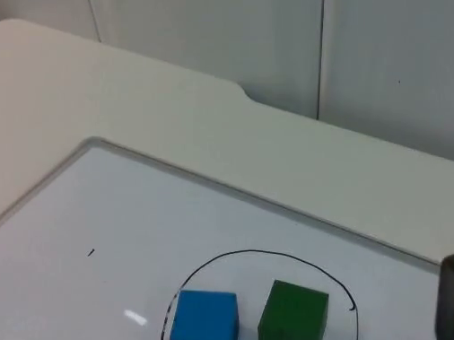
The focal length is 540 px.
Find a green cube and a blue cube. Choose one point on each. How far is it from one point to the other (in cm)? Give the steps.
Green cube: pixel (294, 315), depth ≈ 45.6 cm
Blue cube: pixel (206, 315), depth ≈ 45.8 cm
Difference in the image plane ≈ 7.3 cm
Depth difference = 45.8 - 45.6 = 0.2 cm
Straight-line distance = √(difference in the image plane² + depth difference²) = √(7.3² + 0.2²) = 7.3 cm
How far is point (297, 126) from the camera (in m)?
0.733
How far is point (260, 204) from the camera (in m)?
0.622
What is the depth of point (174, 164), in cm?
68.1
